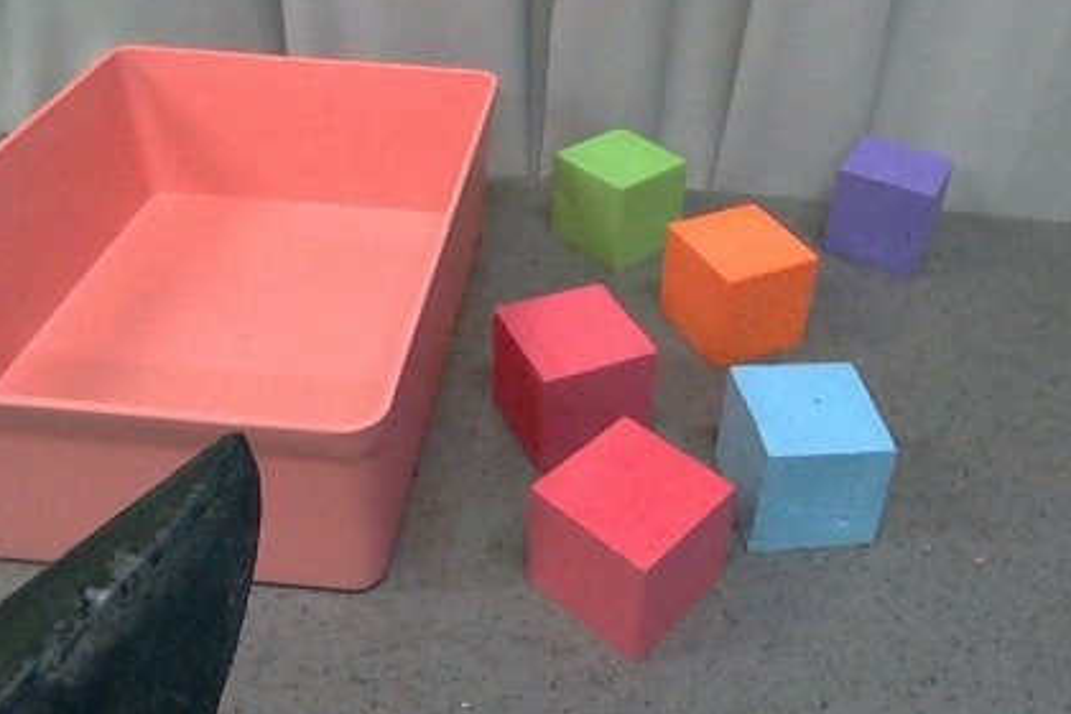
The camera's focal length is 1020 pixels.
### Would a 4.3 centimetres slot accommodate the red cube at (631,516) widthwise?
no

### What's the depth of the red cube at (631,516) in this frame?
I'd estimate 39.5 centimetres.

